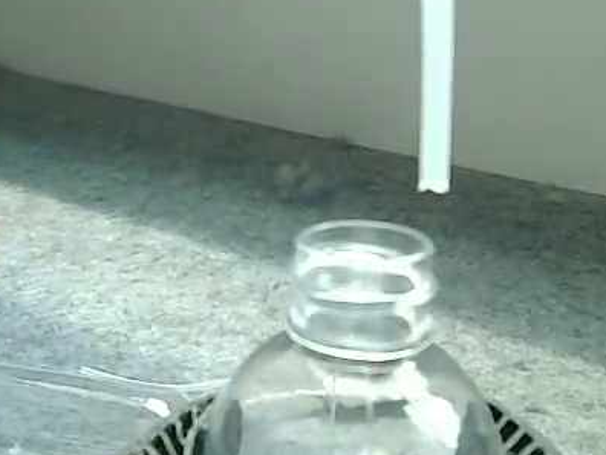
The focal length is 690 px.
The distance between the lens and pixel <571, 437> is 0.273 m.
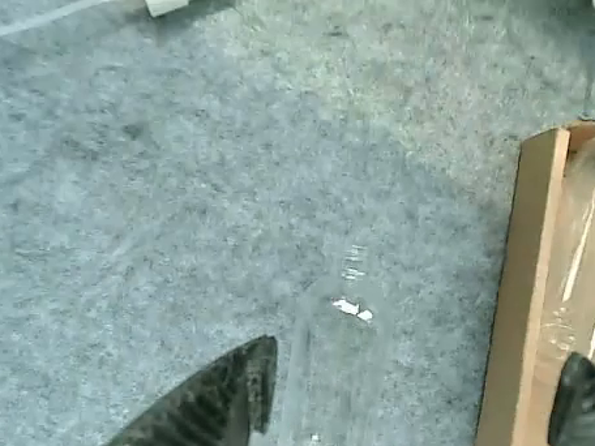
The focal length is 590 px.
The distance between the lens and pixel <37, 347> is 0.274 m.
